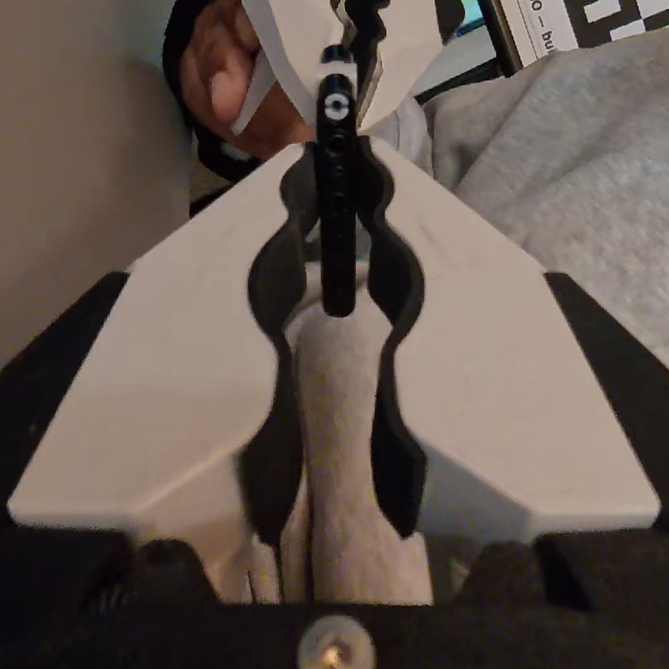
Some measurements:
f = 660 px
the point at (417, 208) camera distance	106 mm
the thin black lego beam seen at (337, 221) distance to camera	133 mm
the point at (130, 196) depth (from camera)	207 mm
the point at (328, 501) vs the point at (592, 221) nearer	The point at (328, 501)
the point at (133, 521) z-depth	69 mm
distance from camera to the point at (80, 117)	194 mm
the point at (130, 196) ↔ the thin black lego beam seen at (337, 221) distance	101 mm
